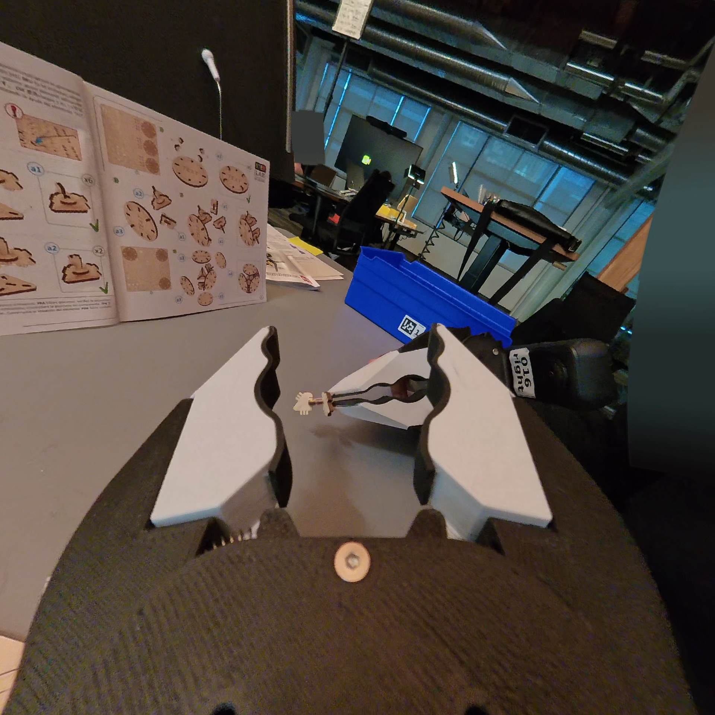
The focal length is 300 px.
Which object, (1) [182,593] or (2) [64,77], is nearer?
(1) [182,593]

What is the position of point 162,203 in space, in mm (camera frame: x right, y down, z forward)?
(-173, -136, 266)

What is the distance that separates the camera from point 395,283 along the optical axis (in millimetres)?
486

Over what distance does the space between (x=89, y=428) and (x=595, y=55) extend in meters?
5.22

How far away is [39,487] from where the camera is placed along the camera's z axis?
14.8 cm

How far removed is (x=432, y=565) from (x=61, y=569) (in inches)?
2.56

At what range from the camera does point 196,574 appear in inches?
1.91

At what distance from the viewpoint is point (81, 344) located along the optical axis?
0.23 metres

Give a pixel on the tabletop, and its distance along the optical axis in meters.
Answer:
(97, 387), 0.203 meters

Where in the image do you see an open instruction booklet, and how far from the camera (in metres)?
(127,216), 0.246 metres

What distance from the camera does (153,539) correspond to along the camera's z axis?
0.06 m

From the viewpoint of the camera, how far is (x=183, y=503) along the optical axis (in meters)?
0.06

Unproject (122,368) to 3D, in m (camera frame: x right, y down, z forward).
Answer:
(-0.176, 0.008, 0.225)

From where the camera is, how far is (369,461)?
0.852 ft

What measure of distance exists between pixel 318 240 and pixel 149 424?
2.55 m

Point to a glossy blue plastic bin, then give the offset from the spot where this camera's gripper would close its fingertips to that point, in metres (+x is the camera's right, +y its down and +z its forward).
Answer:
(418, 294), offset (0.095, -0.085, 0.320)

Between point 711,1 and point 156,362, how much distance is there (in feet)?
15.06

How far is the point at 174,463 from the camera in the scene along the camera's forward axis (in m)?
0.07

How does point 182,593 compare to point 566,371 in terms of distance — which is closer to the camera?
point 182,593

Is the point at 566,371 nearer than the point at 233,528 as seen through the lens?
No
